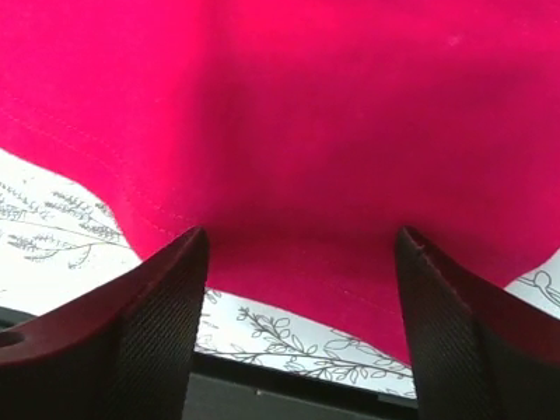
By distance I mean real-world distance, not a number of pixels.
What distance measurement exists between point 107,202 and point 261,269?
0.05 meters

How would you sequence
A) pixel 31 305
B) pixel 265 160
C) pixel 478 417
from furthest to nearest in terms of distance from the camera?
1. pixel 31 305
2. pixel 265 160
3. pixel 478 417

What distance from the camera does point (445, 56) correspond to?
11.8cm

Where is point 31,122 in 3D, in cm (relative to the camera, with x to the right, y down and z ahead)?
(-7.3, -2.6, 16.3)

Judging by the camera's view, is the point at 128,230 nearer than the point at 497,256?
No

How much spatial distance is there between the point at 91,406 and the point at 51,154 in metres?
0.11

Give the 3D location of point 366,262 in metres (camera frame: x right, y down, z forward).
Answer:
(0.025, 0.015, 0.157)

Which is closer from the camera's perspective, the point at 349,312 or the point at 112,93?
the point at 112,93

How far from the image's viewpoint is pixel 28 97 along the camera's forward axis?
6.21 inches

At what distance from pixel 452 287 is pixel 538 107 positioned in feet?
0.16

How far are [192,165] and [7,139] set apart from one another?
0.06 metres

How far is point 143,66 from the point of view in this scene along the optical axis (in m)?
0.14

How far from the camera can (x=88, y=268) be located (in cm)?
19.5

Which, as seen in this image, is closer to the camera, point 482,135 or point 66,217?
point 482,135

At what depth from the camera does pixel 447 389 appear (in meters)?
0.10

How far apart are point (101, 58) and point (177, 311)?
0.07 m

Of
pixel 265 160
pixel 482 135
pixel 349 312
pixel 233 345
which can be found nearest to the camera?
pixel 482 135

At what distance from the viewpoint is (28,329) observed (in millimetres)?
84

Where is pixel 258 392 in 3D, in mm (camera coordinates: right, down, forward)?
(-8, 67, 209)

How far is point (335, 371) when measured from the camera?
7.43 inches

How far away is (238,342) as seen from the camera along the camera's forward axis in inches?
7.65

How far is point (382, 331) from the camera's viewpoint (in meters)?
0.17
